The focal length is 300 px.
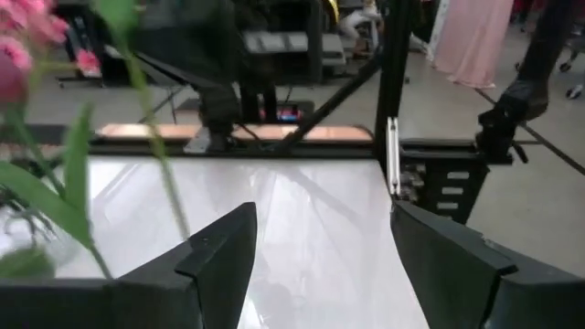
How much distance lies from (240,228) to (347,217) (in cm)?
44.3

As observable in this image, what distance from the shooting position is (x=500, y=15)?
3.110 meters

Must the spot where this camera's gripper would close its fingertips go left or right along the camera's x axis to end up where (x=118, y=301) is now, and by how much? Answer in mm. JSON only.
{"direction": "left", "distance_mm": 33}

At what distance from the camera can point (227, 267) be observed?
0.077 metres

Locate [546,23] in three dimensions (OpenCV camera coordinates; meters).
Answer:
(0.428, -0.246, 0.500)

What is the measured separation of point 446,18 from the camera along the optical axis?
12.597ft

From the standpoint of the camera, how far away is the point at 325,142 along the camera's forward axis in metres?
0.715

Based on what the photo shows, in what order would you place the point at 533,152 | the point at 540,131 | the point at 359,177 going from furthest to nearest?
the point at 540,131
the point at 533,152
the point at 359,177

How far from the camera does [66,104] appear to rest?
3.522 meters

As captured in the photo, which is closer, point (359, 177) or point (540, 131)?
point (359, 177)

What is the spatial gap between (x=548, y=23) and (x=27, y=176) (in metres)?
0.724

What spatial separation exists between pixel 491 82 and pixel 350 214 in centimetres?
397.3

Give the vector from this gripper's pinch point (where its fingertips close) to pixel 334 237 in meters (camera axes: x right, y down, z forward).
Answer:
(0.052, 0.092, 0.363)

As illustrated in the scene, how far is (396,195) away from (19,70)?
0.557m

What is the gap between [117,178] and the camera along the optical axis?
2.043 ft

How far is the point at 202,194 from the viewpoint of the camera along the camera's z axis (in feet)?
1.883

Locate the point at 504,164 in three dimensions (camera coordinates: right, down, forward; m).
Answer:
(0.464, -0.008, 0.649)

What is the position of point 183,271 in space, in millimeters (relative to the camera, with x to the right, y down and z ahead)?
(-23, 21, 60)

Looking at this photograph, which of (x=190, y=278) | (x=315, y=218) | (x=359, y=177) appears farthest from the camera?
(x=359, y=177)

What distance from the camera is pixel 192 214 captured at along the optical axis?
0.526 metres

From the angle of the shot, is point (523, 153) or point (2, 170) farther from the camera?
point (523, 153)

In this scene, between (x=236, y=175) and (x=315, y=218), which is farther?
(x=236, y=175)

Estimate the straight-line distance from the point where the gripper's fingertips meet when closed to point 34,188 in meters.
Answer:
0.204

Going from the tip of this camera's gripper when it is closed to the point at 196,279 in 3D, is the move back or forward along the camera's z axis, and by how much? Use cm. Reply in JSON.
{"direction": "back", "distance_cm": 5.0}

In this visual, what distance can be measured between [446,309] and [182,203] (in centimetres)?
54.1

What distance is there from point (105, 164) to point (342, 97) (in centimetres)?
54.8

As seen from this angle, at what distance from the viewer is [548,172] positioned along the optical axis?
85.04 inches
